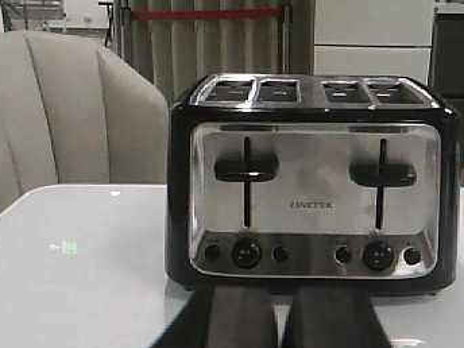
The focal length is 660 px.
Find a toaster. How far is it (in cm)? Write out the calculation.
Location: (306, 178)
Endpoints: (167, 180), (457, 186)
Size in the image = √((457 - 167)² + (186 - 180)²) = 290 px
Real size ≈ 24.9 cm
Depth = focal length × real size / size in the image = 660 × 24.9 / 290 = 56.7 cm
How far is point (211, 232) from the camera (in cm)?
58.1
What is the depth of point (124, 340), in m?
0.528
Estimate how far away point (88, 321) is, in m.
0.556
